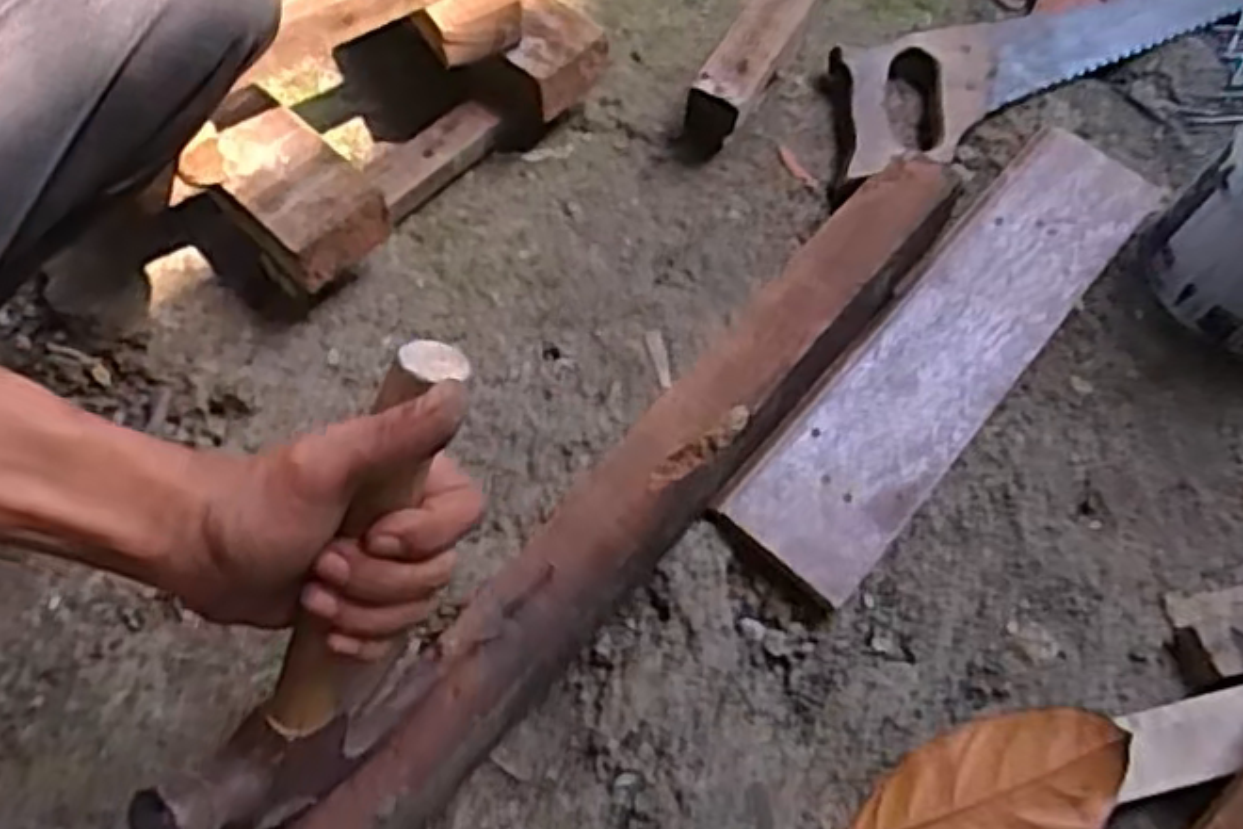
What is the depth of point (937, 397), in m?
0.654
